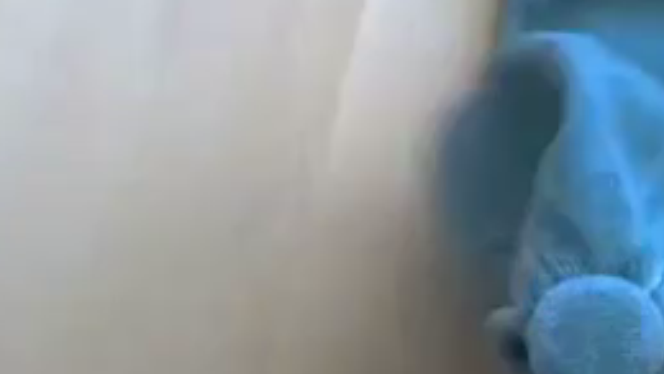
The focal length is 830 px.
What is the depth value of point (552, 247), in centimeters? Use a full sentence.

From where the picture was taken, point (552, 247) is about 11.6 centimeters away.

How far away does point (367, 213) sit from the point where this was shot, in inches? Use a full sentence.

From where the picture was taken, point (367, 213) is about 10.2 inches away.

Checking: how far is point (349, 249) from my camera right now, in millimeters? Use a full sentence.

From where the picture was taken, point (349, 249) is about 252 millimeters away.

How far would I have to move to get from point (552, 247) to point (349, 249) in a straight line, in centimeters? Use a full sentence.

Going straight from point (552, 247) to point (349, 249) covers 13.9 centimeters.

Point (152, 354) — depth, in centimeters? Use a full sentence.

From the viewpoint of this photo, point (152, 354) is 22.0 centimeters away.

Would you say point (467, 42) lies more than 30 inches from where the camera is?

no

